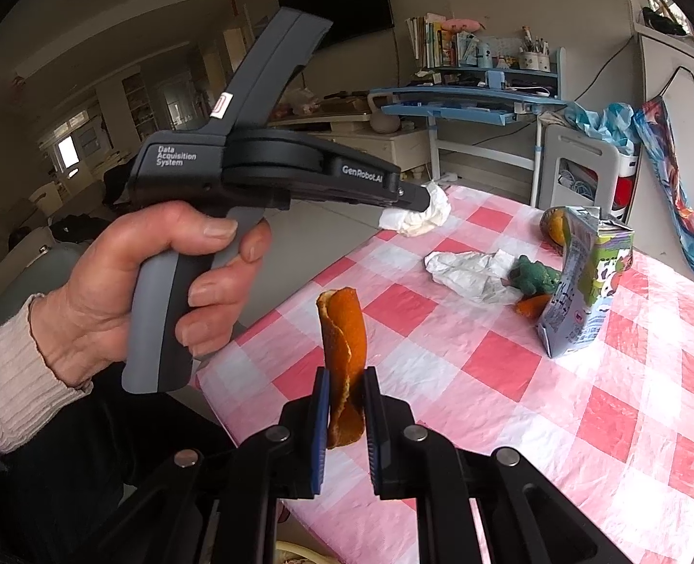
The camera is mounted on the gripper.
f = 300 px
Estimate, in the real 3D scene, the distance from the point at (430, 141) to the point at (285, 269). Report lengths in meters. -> 1.029 m
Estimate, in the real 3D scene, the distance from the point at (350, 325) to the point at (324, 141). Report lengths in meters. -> 0.073 m
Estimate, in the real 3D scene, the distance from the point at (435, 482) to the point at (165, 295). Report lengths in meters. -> 0.132 m
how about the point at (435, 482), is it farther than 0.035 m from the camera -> yes
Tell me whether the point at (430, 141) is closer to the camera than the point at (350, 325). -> no
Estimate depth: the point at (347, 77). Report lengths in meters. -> 1.867 m
